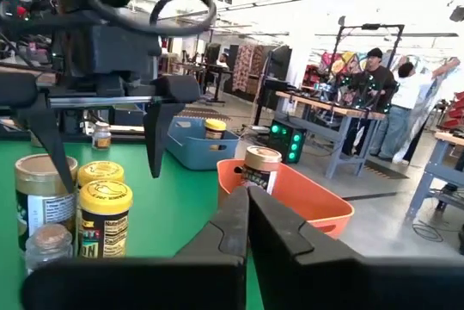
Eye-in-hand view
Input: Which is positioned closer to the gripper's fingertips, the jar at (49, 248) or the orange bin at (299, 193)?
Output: The jar
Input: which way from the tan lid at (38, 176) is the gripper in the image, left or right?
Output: Right
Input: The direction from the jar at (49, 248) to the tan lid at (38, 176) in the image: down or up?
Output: Up
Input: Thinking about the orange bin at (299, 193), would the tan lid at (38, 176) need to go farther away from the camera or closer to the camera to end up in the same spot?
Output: Farther
